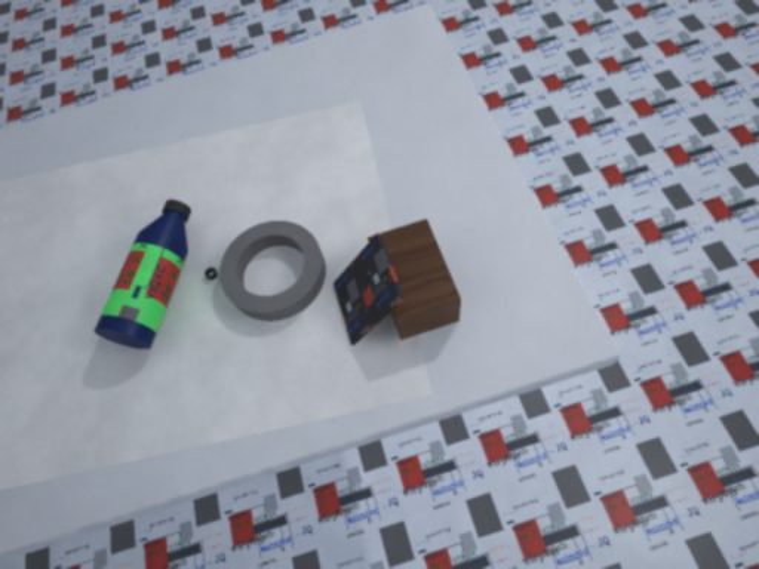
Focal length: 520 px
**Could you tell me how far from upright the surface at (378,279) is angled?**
40°

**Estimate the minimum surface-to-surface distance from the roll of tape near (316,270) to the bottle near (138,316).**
4.5 centimeters

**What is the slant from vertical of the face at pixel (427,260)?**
90°

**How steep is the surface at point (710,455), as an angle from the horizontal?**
0°

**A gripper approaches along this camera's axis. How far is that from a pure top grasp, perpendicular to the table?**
27°

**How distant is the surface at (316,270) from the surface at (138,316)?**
18.6 centimeters

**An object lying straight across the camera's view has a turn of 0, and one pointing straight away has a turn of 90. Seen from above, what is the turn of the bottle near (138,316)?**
79°

